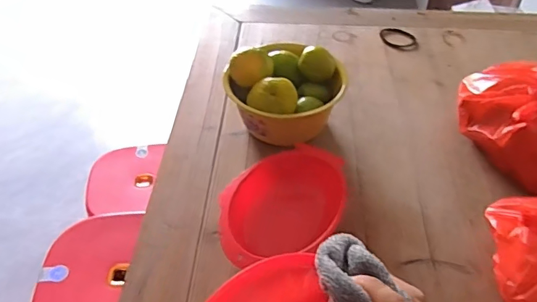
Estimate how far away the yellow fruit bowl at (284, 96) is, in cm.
73.0
